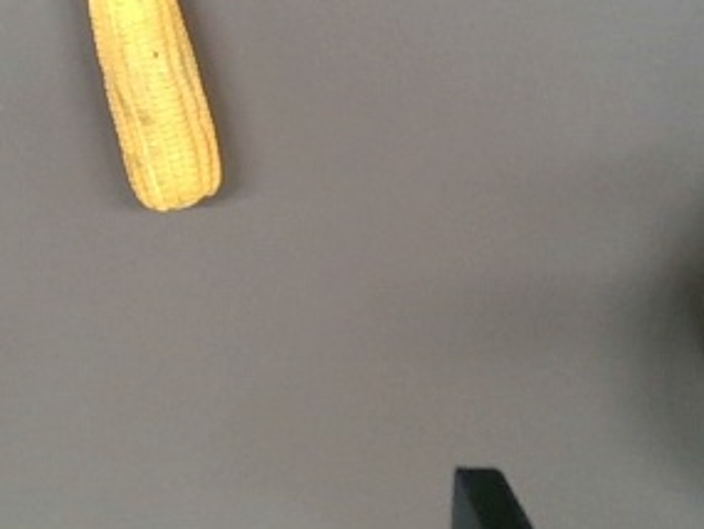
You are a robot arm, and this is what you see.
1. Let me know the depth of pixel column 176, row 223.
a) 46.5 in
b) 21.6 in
b
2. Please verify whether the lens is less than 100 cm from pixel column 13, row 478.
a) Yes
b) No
a
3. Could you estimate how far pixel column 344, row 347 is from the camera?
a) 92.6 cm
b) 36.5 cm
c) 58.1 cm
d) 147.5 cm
c
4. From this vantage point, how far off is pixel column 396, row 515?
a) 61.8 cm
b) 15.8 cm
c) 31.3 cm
a
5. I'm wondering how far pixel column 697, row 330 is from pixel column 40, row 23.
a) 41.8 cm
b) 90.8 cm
a
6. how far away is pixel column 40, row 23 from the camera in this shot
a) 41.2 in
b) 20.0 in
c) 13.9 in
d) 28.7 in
b
